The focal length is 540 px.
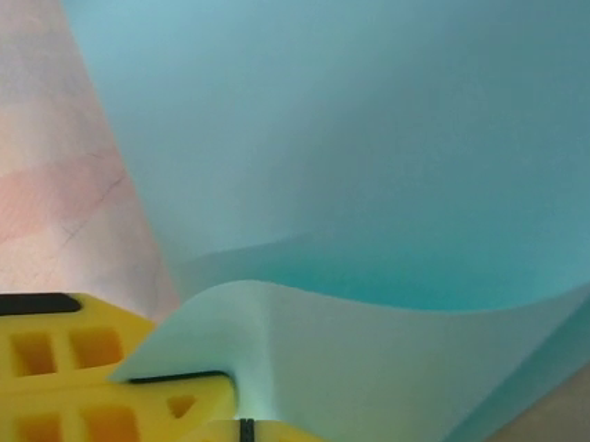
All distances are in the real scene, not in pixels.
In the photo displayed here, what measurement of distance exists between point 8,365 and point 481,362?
82mm

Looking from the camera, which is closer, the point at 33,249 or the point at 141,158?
the point at 141,158

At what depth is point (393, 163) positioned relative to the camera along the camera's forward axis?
0.233 feet

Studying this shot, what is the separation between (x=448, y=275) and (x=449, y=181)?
0.040 ft

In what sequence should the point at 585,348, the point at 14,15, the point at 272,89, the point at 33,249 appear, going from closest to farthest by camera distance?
the point at 585,348
the point at 272,89
the point at 14,15
the point at 33,249

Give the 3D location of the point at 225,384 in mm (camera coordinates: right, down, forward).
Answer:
(-14, 33, 107)

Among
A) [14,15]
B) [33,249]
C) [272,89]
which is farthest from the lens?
[33,249]

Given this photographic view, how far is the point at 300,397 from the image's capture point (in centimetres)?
9.0

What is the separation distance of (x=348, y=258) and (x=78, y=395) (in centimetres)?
5.7

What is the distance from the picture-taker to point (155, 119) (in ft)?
0.362

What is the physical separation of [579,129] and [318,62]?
0.034 meters

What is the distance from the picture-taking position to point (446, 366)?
0.071 m

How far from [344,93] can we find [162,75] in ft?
0.149

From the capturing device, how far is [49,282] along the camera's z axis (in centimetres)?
20.9

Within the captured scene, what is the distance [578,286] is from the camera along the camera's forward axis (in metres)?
0.059

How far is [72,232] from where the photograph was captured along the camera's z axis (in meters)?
0.170

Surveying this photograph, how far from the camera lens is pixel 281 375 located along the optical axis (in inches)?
3.62

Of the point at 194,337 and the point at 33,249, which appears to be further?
the point at 33,249

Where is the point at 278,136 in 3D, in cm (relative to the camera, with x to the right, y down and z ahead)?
(-0.3, -1.3, 8.5)

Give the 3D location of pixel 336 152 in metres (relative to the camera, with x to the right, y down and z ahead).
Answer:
(0.006, -0.009, 0.077)

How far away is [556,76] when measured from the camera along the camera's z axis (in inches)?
2.16
